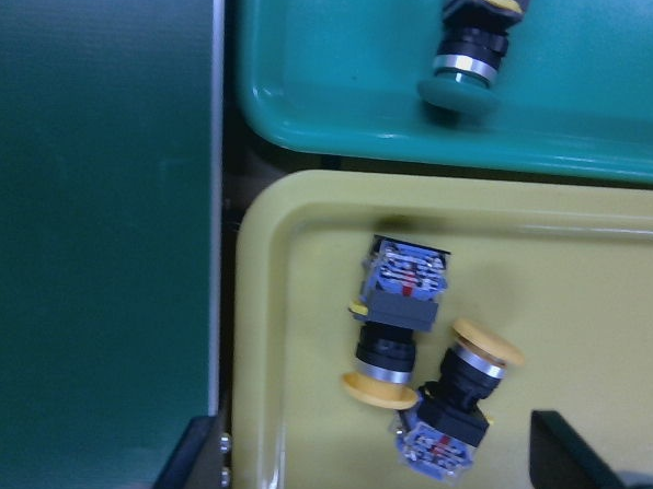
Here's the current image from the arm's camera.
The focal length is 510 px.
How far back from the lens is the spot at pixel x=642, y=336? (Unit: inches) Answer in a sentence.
Measured from the camera, the spot at pixel x=642, y=336 is 11.1 inches away.
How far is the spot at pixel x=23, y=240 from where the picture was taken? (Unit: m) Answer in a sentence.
Relative to the camera, the spot at pixel x=23, y=240 sits at a depth of 0.178 metres.
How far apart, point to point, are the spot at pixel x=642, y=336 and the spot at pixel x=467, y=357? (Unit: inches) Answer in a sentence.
Going straight from the spot at pixel x=642, y=336 to the spot at pixel x=467, y=357 covers 4.5 inches.
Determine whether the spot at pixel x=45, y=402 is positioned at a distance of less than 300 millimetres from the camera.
yep
